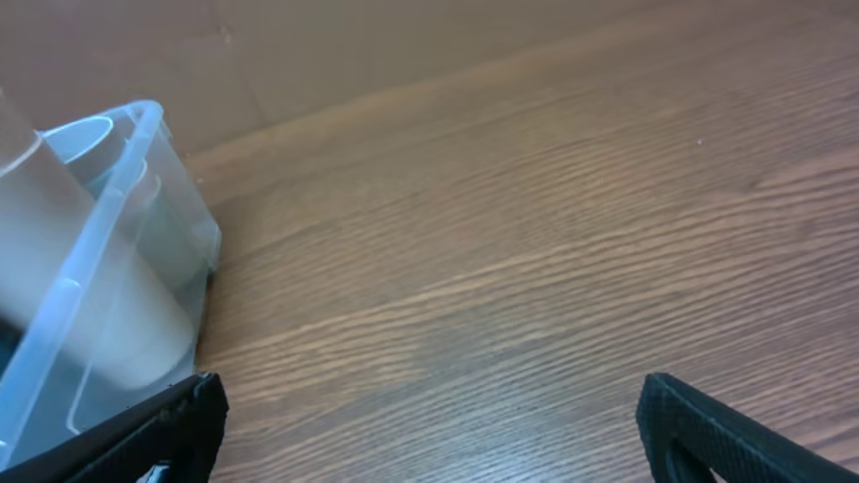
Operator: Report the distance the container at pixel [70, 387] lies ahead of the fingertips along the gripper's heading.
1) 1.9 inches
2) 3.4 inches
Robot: 2
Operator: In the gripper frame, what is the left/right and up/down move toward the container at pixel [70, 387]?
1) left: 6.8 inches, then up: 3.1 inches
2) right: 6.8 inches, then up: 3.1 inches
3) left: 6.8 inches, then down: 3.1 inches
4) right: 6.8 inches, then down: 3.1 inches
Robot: 3
